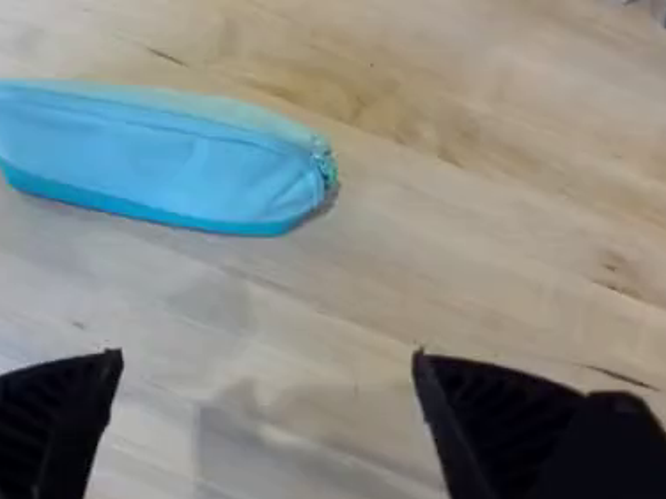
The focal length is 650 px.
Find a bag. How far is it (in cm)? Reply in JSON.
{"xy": [151, 154], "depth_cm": 40.6}
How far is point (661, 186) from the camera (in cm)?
48.1
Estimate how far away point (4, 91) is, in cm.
38.8
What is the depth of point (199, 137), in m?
0.394
